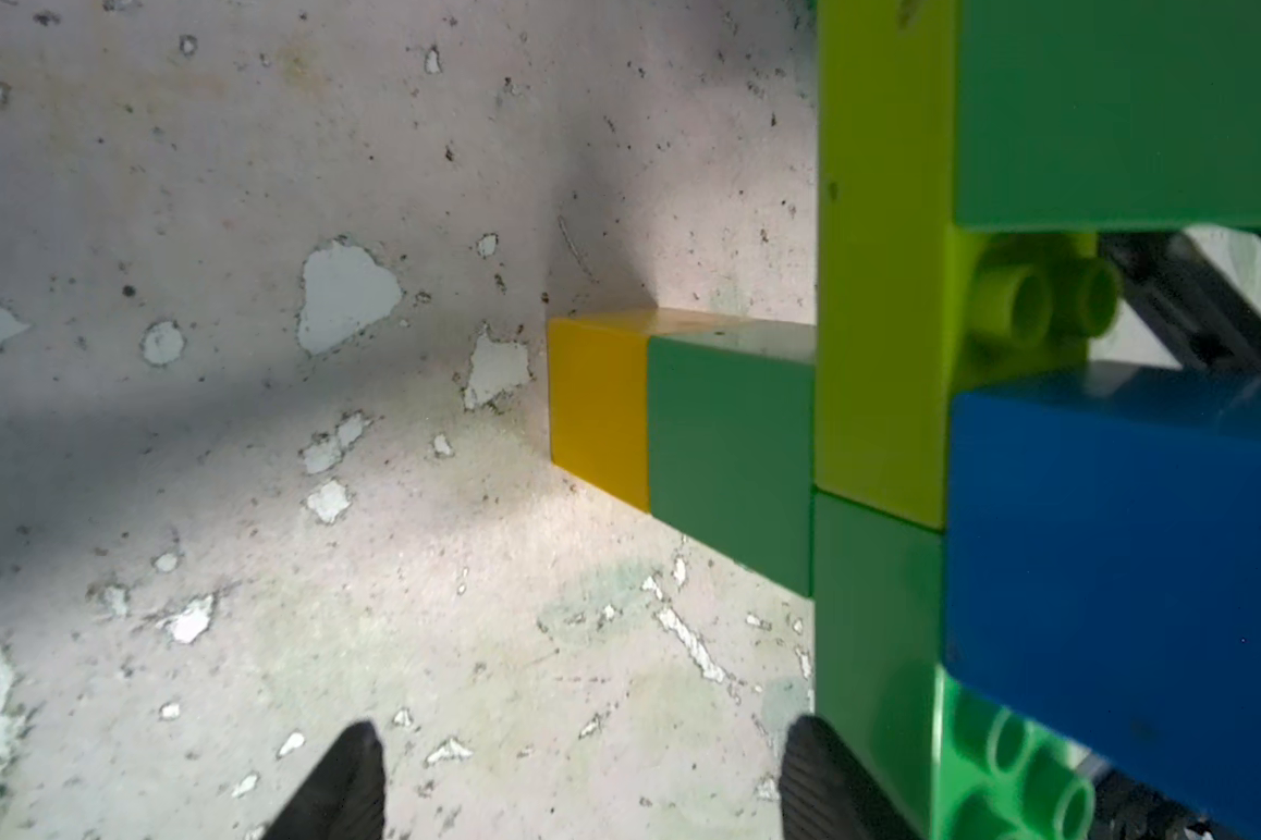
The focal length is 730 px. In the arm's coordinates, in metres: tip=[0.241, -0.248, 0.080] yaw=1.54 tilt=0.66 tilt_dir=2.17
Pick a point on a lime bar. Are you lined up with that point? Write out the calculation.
Lime bar: at (879, 249)
Where the gripper would land if lowered vertically: (413, 550)
Offset right in the picture ≈ 0.031 m
Offset up in the picture ≈ 0.058 m
Picture right, in the arm's axes = (cos(yaw), sin(yaw)) = (cos(1.54), sin(1.54)) = (0.031, 1.000)
Picture up, in the arm's axes = (-sin(yaw), cos(yaw)) = (-1.000, 0.031)
Move = offset right × picture right + offset up × picture up = 0.031 × (0.031, 1.000) + 0.058 × (-1.000, 0.031) = (-0.057, 0.033) m
Target = tip + move = (0.241, -0.248) + (-0.057, 0.033) = (0.184, -0.215) m
Distance to move = √((-0.057)² + 0.033²) = 0.066 m
Lined up (within 0.02 m)? 0.066 ≥ 0.02, so no
